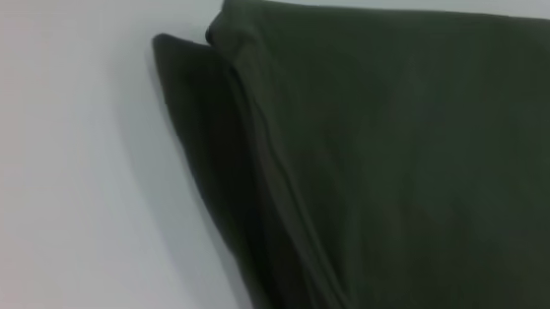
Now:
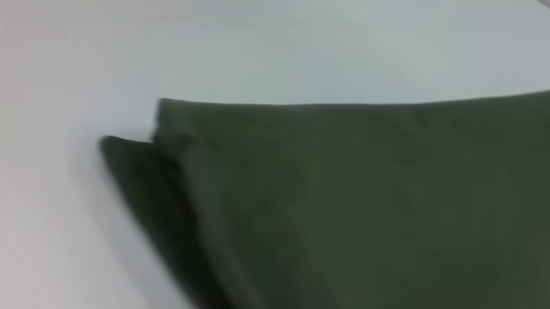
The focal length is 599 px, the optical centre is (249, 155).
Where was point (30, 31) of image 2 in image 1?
[144, 20]
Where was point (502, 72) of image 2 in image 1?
out of view
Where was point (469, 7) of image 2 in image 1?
out of view
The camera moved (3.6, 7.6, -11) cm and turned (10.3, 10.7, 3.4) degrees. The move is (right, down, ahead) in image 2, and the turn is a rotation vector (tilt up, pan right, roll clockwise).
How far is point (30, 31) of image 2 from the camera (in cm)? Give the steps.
In image 1: (144, 20)
Lens distortion: small
With the camera's turn undone = (144, 20) rotated by (-10.3, -10.7, -3.4) degrees = (22, 136)
Shift in y = 136 − 31 = 105 px
Pixels from centre = 136 − 155 = -19 px
Depth = (focal length × move down − pixels from centre × move ahead) / shift = (599 × 7.6 − (-19) × (-11)) / 105 = (4552.4 − 209) / 105 = 4343.4 / 105 = 41.4 cm
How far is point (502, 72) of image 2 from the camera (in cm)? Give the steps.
In image 1: out of view, so can't triangulate
Depth by eye ≈ 64.7 cm
